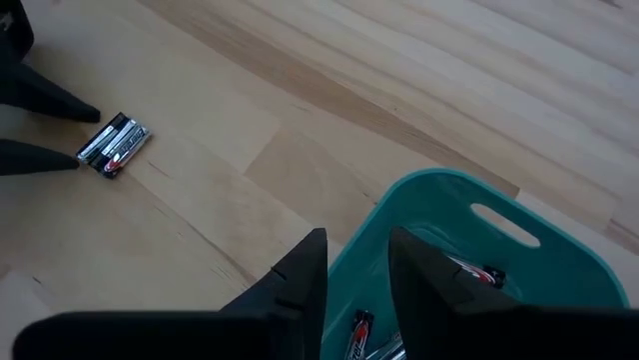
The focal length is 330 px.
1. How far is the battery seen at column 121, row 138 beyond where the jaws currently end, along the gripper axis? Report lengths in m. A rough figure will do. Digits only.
0.13
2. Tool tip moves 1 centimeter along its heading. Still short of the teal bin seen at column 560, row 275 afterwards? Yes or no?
yes
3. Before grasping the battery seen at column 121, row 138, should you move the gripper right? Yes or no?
no
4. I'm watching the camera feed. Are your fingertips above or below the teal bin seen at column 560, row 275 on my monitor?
above
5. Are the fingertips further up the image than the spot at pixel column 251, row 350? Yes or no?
yes
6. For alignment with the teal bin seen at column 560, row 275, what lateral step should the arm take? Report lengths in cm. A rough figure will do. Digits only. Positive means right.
+10
